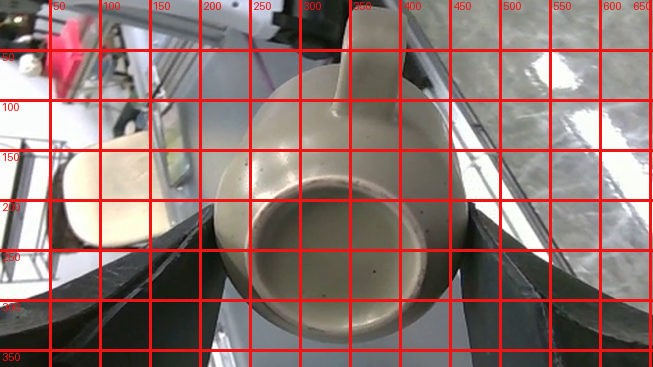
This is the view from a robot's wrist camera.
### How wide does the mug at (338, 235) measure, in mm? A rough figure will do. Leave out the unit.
60

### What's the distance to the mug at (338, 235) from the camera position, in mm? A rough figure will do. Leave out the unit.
115

